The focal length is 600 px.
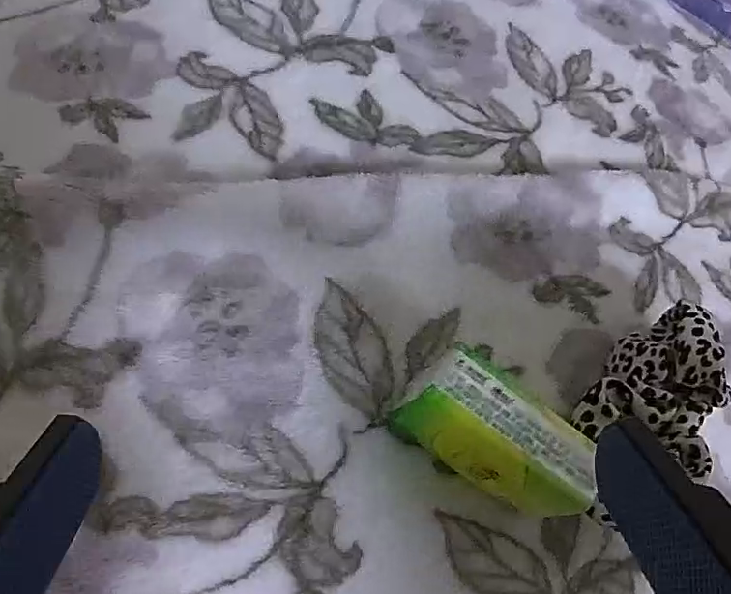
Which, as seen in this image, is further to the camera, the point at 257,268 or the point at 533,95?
the point at 533,95

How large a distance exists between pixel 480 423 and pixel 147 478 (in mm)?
107

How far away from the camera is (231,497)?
183 mm

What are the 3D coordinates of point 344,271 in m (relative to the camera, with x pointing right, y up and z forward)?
(-0.008, 0.009, 0.219)

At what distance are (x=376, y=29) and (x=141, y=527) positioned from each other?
0.238m

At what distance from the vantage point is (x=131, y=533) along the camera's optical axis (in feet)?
0.562

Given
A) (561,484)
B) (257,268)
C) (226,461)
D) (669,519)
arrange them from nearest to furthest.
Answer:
(669,519) → (561,484) → (226,461) → (257,268)

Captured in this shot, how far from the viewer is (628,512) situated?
0.317ft

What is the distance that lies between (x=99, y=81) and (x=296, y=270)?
121 millimetres

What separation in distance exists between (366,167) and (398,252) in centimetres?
3.9

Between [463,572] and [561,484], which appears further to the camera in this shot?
[463,572]

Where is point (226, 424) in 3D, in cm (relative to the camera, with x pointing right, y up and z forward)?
(-4.6, -4.3, 19.1)

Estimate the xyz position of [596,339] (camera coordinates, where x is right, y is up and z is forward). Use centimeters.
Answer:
(9.6, -1.8, 23.3)

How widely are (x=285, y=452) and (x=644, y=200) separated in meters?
0.193

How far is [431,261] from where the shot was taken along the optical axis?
228 mm

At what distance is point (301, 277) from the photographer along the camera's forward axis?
0.214 m

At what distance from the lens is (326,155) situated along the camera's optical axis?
0.235 meters

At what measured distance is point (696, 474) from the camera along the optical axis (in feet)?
0.595

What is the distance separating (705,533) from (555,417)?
0.096m

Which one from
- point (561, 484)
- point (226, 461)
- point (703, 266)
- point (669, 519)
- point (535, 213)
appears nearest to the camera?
point (669, 519)

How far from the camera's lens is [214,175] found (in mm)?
221

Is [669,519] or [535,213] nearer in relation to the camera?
[669,519]

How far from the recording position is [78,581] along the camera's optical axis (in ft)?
0.530
